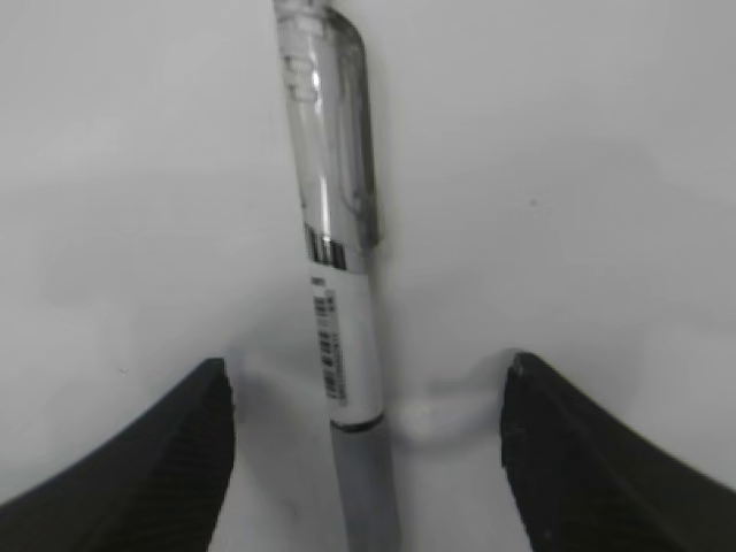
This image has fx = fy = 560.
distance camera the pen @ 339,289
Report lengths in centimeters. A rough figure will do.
Roughly 11 centimeters.
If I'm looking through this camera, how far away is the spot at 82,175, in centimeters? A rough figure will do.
Roughly 12 centimeters.
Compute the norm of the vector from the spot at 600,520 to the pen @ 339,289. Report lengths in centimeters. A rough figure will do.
Roughly 6 centimeters.
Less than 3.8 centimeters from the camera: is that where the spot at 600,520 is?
No.
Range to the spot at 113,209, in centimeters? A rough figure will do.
Roughly 12 centimeters.
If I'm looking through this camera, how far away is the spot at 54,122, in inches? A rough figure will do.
Roughly 5 inches.
